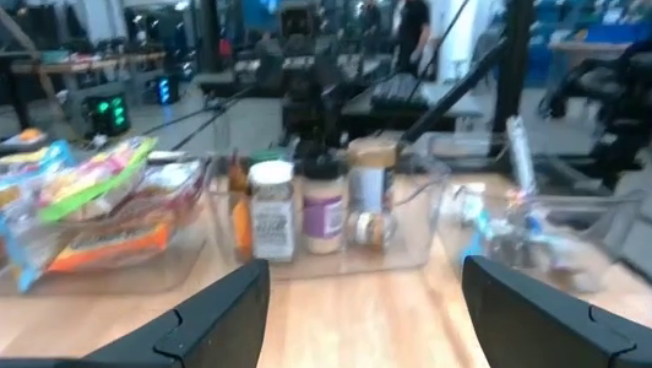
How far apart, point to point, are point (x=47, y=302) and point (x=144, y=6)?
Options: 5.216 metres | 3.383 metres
5.216 metres

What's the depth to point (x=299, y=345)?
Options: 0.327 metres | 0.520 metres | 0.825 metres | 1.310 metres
0.327 metres

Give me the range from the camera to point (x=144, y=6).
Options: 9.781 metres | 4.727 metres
4.727 metres

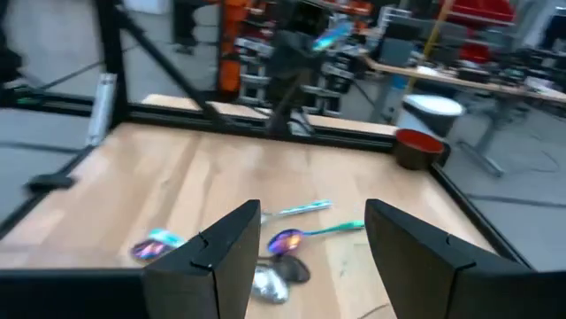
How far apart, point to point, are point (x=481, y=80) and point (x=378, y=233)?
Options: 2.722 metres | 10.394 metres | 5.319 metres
2.722 metres

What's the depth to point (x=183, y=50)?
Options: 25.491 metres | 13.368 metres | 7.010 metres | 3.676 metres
3.676 metres

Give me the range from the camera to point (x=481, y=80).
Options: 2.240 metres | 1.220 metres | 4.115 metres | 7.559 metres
2.240 metres

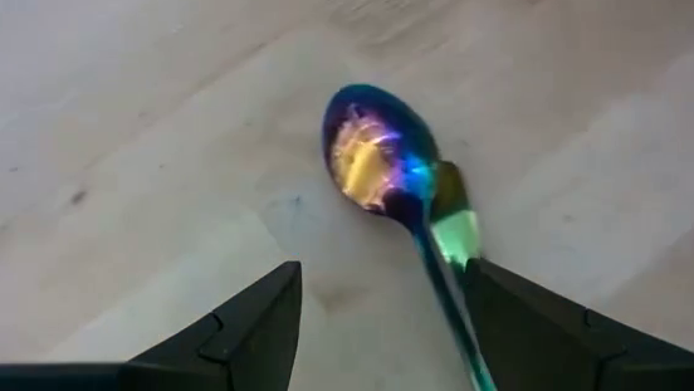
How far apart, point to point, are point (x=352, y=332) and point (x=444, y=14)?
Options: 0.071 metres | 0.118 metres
0.118 metres

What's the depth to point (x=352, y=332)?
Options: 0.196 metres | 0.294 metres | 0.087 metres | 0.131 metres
0.131 metres

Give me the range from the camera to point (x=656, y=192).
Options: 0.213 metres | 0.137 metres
0.137 metres

